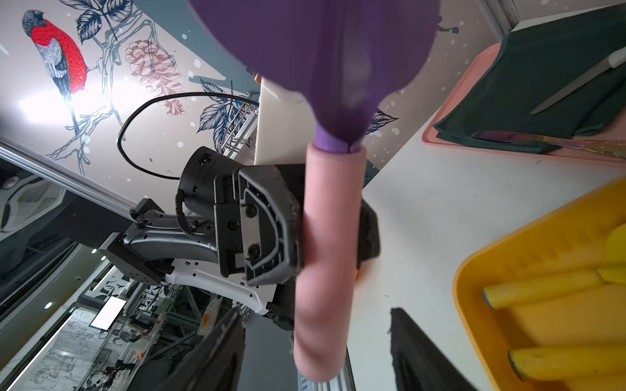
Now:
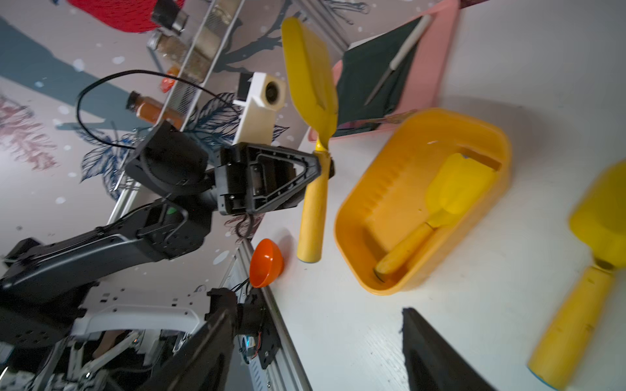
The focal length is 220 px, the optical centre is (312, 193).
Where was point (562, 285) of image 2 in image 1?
out of view
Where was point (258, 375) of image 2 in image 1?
[306, 379]
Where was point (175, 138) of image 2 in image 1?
moved
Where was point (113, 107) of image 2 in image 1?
[235, 67]
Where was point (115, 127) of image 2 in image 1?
[233, 87]
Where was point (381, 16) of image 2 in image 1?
out of view
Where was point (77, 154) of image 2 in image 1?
[199, 106]
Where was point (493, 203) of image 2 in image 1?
out of view
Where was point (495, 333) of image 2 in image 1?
out of view
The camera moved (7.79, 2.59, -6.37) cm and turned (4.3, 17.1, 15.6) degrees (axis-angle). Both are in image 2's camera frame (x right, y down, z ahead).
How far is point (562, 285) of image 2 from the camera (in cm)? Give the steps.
In image 1: out of view, so can't triangulate
Depth ≈ 21.3 cm
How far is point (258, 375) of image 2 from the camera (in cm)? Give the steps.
In image 1: (306, 379)
Lens distortion: small, but non-square pixels can throw off triangulation
Depth ≈ 47.1 cm
